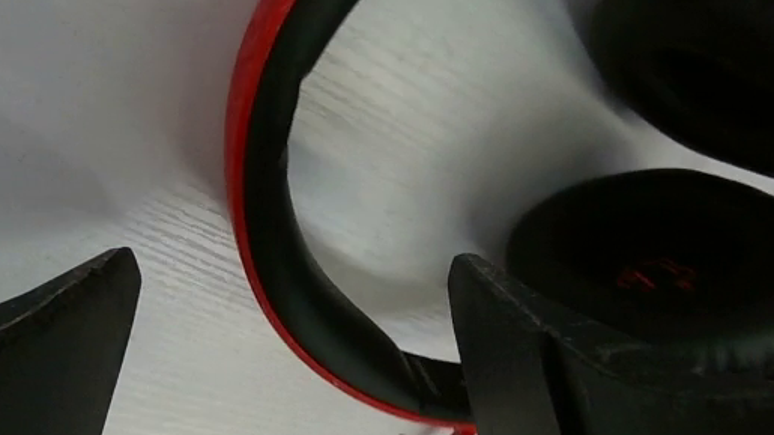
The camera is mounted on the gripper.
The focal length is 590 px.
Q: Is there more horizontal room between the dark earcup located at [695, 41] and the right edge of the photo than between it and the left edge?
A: no
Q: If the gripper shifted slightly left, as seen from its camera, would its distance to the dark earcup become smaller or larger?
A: larger
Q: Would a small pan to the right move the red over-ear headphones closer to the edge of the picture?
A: no
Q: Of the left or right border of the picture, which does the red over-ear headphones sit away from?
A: left
